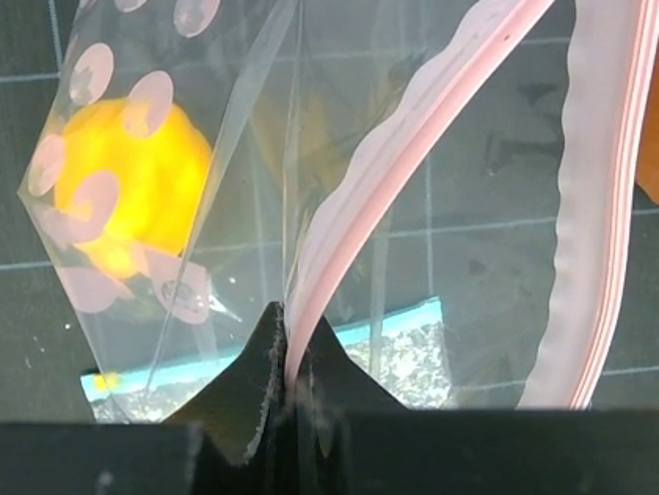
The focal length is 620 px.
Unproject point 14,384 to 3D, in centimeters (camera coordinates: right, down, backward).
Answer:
(-19.6, 8.5, -37.5)

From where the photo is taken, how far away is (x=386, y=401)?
0.090 m

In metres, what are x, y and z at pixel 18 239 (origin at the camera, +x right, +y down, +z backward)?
(-0.184, -0.005, -0.356)

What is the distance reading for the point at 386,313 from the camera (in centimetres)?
39.5

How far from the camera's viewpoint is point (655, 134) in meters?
0.314

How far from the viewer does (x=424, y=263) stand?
0.386m

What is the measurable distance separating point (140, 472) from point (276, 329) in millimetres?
97

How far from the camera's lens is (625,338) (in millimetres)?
411

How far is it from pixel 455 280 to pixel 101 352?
0.224 meters

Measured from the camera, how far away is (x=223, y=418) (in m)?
0.082

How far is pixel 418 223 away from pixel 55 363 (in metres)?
0.240

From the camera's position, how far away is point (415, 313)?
0.393 m

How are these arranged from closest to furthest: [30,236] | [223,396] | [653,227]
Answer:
[223,396] → [30,236] → [653,227]

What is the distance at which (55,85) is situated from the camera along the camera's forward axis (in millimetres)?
338

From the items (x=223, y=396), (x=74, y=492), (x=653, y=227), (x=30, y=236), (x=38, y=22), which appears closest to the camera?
(x=74, y=492)

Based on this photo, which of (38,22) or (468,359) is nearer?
(38,22)

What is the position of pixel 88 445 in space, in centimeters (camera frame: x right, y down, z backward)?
(-1.3, 1.1, -3.3)

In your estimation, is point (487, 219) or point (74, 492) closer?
point (74, 492)

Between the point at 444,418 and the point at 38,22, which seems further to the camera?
the point at 38,22

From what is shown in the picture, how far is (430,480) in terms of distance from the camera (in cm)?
3.3

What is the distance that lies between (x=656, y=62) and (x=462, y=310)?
0.580 ft

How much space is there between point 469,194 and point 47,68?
0.255 metres

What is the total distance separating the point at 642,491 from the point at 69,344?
0.386 meters
